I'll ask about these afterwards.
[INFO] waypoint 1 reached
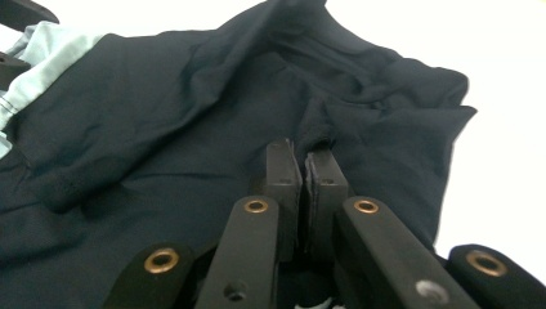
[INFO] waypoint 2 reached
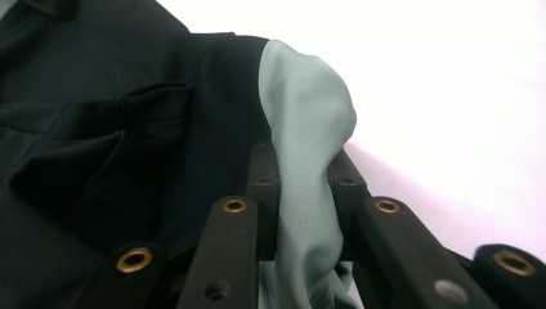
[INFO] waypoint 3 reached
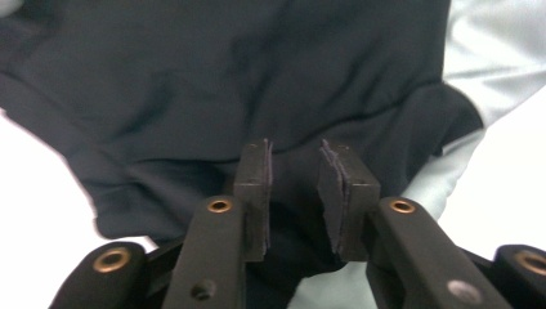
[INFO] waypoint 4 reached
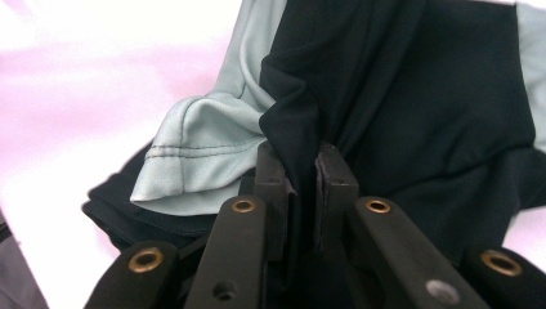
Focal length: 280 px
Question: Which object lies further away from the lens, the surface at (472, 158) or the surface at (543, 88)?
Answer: the surface at (543, 88)

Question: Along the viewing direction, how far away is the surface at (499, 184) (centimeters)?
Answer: 11.2cm

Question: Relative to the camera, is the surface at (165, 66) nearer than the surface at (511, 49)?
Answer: no

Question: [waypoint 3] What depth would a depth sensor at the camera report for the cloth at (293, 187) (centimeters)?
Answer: 13.7cm

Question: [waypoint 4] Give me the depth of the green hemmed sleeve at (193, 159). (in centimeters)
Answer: 11.4cm

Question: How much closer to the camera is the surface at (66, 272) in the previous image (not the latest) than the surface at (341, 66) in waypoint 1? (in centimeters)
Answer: 7.8cm

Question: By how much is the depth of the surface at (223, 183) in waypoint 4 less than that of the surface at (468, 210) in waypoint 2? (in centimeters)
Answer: 4.4cm

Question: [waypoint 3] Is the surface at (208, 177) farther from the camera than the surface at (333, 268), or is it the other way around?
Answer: the surface at (208, 177)

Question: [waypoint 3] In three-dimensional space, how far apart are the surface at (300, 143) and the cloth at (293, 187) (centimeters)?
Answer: 3.0cm

